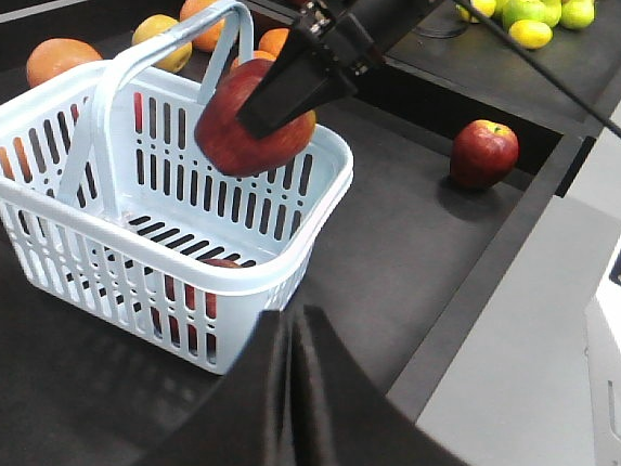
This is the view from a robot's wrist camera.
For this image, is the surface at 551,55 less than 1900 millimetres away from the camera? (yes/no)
yes

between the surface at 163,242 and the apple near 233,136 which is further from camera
surface at 163,242

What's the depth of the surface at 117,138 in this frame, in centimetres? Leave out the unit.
52.1

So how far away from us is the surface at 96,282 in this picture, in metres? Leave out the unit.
0.408

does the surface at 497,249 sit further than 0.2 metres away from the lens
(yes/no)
yes

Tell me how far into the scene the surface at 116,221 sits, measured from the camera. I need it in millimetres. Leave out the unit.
337

